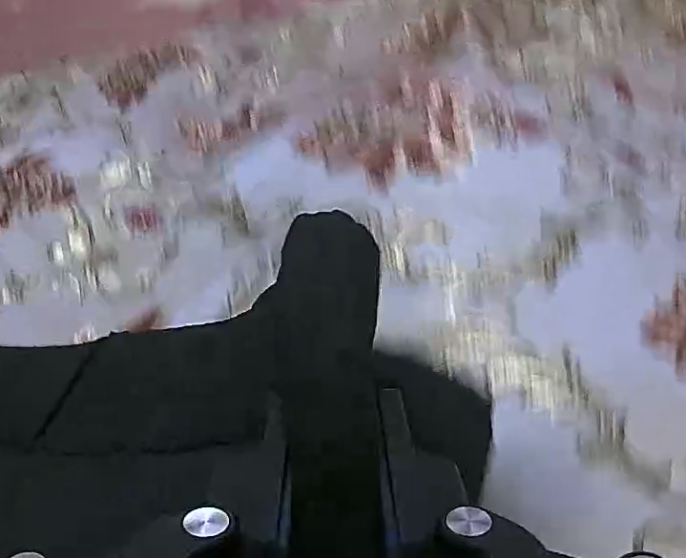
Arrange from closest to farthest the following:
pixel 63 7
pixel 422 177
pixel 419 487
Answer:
pixel 419 487 → pixel 422 177 → pixel 63 7

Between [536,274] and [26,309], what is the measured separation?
38.6 cm

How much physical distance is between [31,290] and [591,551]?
1.466ft

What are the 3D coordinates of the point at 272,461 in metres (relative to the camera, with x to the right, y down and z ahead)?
(-0.011, 0.030, 0.090)

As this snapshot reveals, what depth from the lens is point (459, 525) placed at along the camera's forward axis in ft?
0.255

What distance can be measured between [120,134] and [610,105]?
511 mm

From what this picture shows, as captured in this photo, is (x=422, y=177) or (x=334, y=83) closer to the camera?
(x=422, y=177)

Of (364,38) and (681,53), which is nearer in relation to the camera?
(681,53)

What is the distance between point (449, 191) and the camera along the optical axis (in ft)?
1.104

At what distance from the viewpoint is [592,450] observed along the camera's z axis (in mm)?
210

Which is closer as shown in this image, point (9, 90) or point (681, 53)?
point (681, 53)

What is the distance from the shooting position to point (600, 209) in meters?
0.329

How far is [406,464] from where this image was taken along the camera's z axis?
3.68 inches

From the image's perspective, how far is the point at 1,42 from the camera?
1.152m

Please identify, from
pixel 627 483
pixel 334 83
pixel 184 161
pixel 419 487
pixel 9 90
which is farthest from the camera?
pixel 9 90

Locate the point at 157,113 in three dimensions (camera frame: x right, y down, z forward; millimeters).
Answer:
(-239, -213, 699)

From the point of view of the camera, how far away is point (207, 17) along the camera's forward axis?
3.653ft

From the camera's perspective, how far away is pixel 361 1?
929mm

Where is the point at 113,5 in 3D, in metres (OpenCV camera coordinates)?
(-0.505, -0.600, 1.101)

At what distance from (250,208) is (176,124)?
33.4 cm

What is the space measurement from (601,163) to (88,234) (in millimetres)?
432

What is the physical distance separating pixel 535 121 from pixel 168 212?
1.108 feet

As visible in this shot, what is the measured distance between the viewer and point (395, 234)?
320 millimetres
